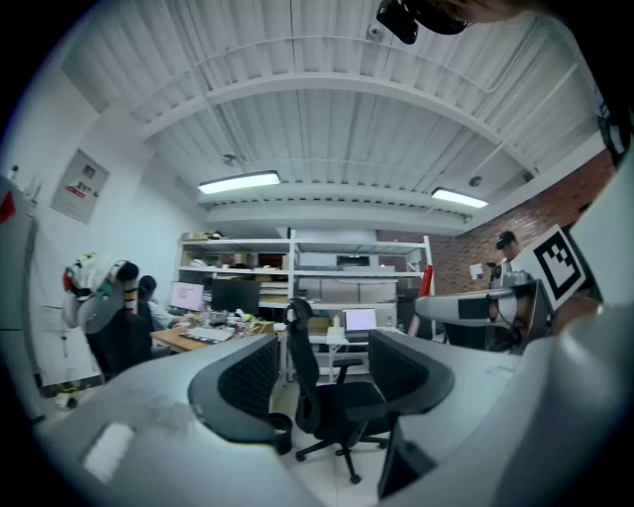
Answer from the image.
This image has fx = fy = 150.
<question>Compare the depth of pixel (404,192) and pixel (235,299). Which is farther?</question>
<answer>pixel (404,192)</answer>
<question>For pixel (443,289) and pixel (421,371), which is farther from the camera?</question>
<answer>pixel (443,289)</answer>
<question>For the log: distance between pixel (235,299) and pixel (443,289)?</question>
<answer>4.83 m</answer>
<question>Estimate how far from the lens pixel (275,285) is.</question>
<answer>1.69 m</answer>
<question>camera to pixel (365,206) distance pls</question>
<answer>3.59 m</answer>
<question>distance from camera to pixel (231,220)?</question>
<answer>3.25 m</answer>
